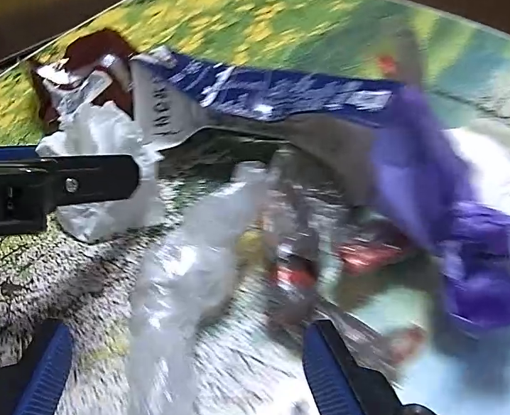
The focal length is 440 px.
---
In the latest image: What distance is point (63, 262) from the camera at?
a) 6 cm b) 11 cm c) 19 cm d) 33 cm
c
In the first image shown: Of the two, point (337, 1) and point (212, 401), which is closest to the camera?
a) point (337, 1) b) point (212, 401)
b
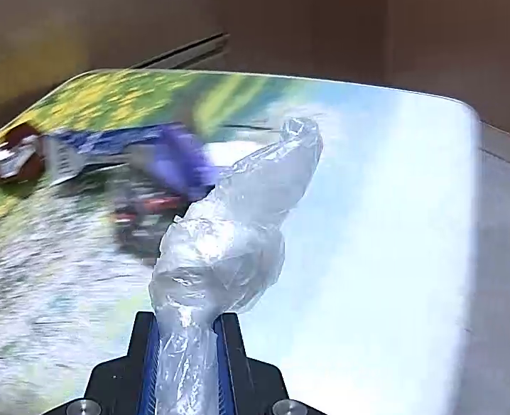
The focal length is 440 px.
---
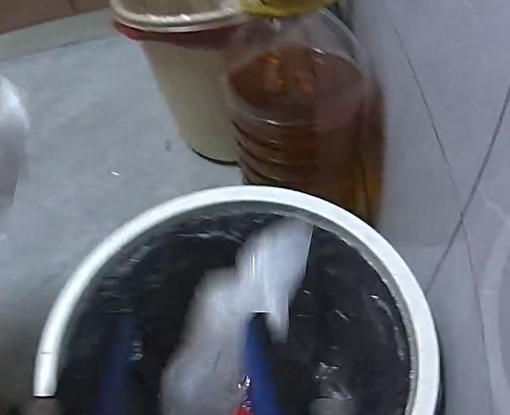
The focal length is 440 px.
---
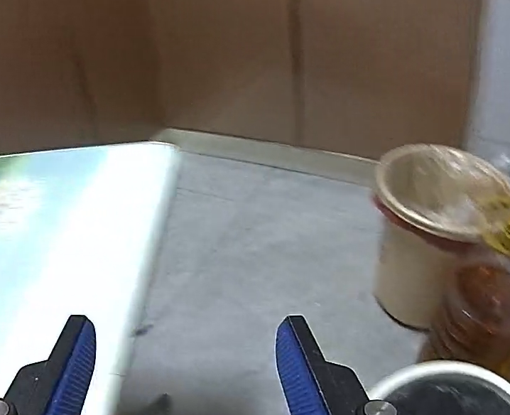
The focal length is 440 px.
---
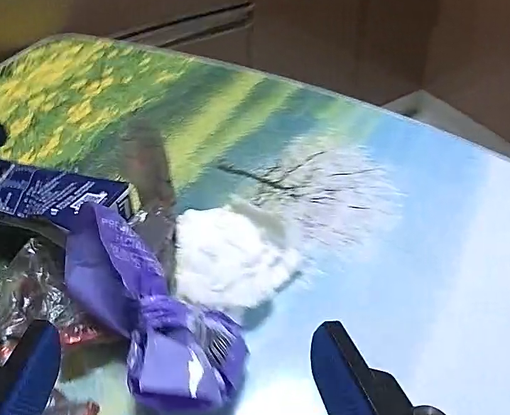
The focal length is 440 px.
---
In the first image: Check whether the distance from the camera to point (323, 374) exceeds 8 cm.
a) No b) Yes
b
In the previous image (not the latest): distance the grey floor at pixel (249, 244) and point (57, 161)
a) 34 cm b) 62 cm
b
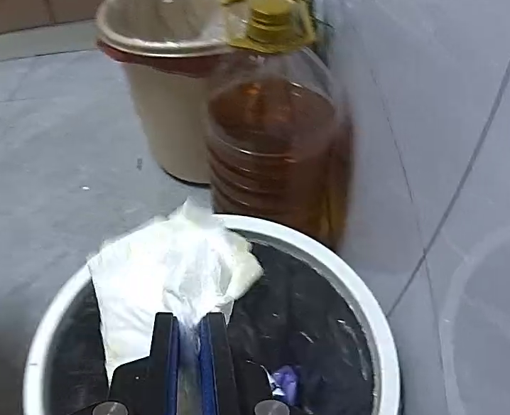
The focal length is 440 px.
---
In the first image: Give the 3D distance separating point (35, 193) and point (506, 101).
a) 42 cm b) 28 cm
b
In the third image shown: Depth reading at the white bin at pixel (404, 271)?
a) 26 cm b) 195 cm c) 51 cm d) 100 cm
a
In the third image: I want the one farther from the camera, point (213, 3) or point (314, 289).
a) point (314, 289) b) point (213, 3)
b
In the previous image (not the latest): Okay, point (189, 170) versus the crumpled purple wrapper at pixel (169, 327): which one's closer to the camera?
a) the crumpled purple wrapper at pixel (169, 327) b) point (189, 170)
a
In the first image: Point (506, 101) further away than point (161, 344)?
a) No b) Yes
b
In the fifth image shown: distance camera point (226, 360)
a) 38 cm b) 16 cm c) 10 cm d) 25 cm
b
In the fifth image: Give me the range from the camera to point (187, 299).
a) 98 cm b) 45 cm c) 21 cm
c
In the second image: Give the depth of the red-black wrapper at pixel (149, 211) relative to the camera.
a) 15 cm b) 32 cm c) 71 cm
b
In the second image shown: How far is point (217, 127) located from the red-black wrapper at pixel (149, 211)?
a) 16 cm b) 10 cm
a
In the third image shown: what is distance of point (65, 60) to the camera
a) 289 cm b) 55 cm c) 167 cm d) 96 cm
d
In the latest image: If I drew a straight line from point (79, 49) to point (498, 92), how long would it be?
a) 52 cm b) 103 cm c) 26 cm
b
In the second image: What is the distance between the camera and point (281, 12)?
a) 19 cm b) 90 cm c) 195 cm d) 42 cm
b
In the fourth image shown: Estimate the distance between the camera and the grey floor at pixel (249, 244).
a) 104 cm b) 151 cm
a
